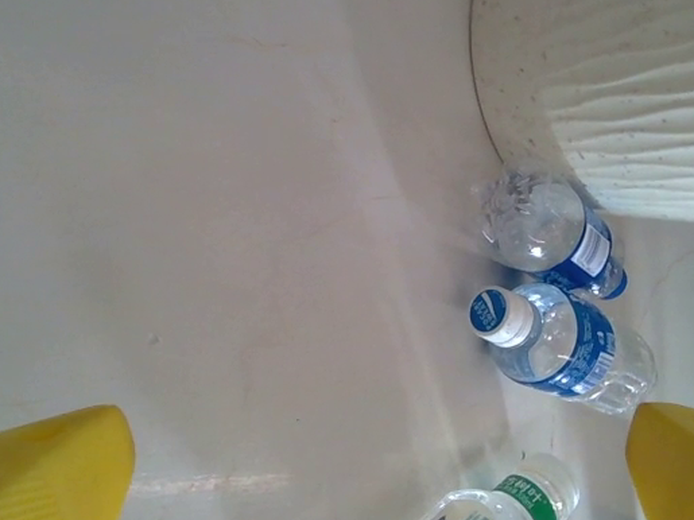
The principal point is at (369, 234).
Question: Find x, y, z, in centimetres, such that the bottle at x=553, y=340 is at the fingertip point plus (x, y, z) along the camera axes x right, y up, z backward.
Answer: 10.1, -2.4, -20.3

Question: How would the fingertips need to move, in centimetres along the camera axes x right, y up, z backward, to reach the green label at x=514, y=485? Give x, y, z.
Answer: 8.5, -11.6, -22.4

